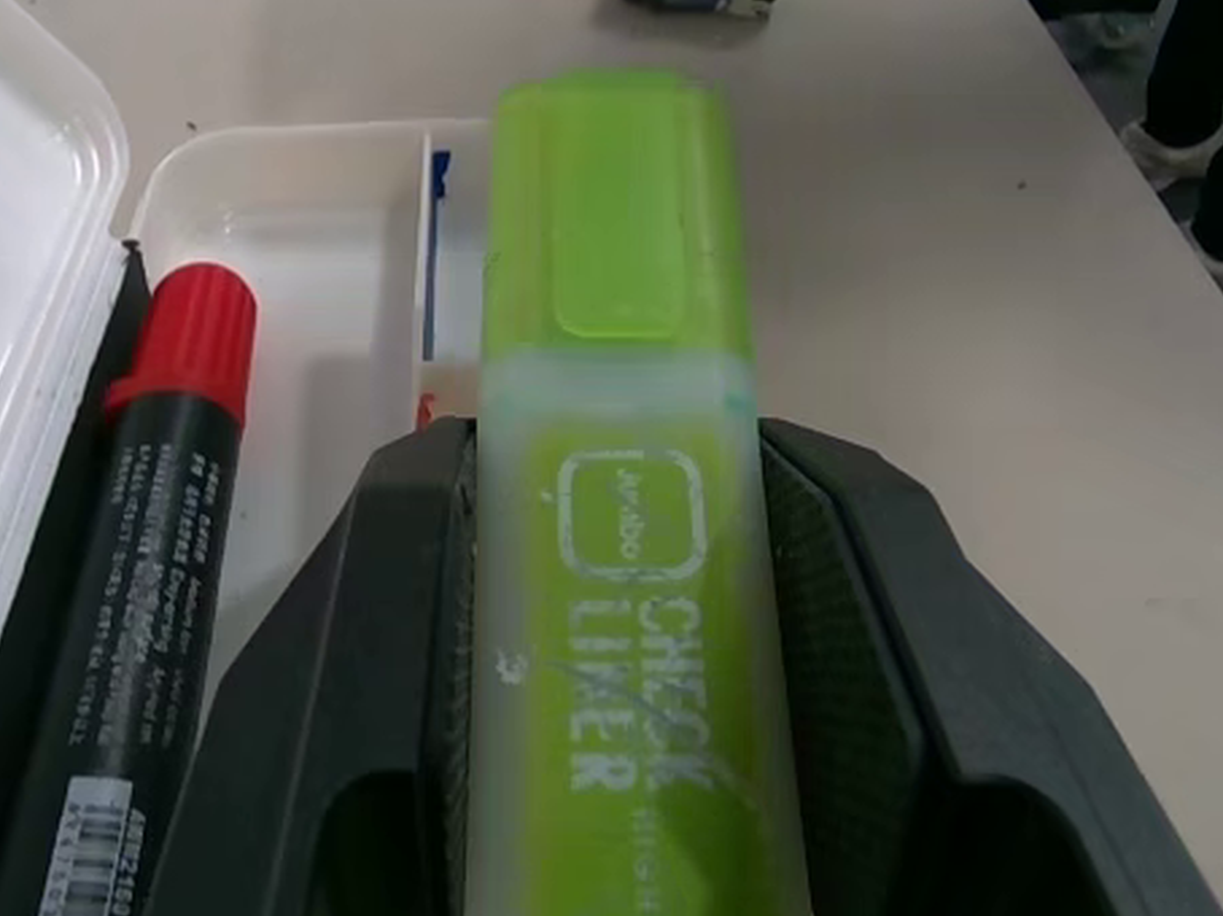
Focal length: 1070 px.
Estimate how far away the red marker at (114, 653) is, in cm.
12.5
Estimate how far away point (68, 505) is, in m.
0.139
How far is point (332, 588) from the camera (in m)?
0.072
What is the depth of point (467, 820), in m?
0.073
